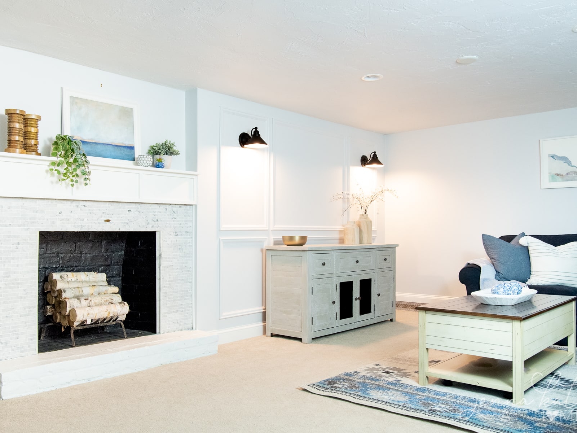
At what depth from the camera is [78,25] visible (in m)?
3.05

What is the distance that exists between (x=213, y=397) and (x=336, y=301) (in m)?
2.01

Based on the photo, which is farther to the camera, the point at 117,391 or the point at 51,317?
the point at 51,317

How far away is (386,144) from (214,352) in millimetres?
3974

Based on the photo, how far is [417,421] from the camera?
2.61 meters

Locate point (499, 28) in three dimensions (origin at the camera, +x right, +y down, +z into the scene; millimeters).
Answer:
(1344, -1200, 3202)

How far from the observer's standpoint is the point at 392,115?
560 cm

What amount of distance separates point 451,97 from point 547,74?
2.95ft

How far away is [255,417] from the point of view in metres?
2.66

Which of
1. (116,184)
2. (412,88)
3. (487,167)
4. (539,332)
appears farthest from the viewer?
(487,167)

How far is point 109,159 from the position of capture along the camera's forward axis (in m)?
3.90

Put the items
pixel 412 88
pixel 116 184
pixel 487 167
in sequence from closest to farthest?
pixel 116 184
pixel 412 88
pixel 487 167

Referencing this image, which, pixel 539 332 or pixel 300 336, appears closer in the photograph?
pixel 539 332

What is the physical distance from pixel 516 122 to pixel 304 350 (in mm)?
3671

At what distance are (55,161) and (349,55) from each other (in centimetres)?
222

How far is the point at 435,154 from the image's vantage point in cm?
641

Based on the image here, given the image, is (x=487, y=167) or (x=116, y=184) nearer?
(x=116, y=184)

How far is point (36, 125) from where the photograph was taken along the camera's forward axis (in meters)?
3.40

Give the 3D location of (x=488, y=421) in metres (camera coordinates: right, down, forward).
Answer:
(1.01, 1.03, 2.53)

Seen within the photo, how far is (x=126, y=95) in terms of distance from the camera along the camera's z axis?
13.4 feet

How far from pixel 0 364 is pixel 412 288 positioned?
485 cm

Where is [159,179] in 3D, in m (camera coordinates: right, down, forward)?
(-1.07, -0.31, 4.11)

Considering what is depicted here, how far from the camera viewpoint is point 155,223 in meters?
4.13
